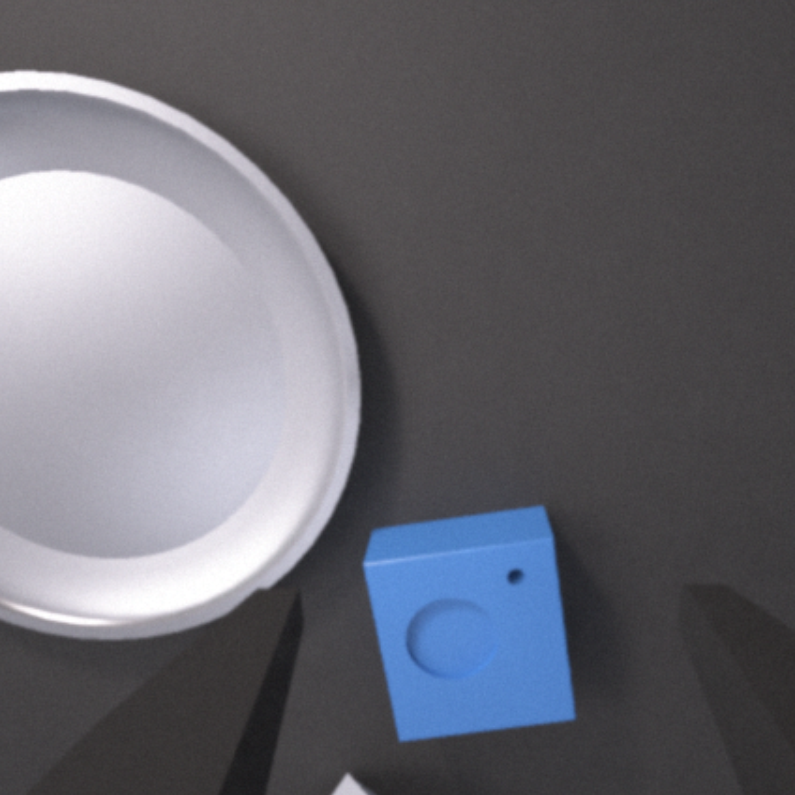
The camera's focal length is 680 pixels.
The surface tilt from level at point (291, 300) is 17 deg.
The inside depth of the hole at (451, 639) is 0.3 centimetres.
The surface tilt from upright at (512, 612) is 90 deg.
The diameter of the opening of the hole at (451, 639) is 3.3 centimetres.
